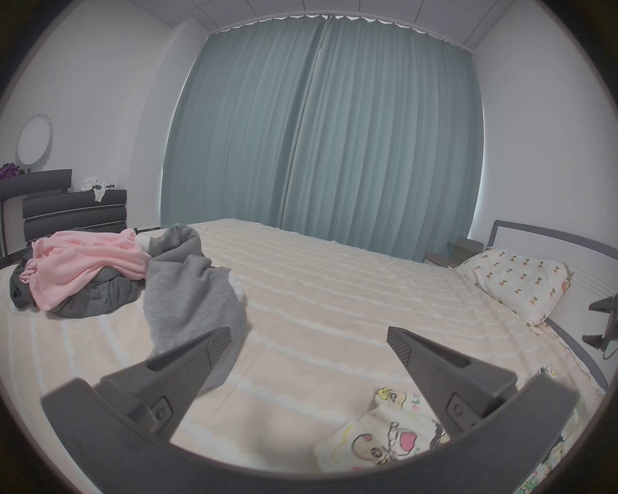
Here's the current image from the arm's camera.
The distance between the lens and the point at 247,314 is 0.28 meters.
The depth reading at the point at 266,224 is 1.42 meters.
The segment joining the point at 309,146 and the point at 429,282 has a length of 1.27 meters.
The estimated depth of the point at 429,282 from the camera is 0.62 meters.
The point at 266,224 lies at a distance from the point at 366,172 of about 0.93 meters.
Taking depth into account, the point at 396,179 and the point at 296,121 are 0.95 meters apart.
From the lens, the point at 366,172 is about 1.21 meters away.
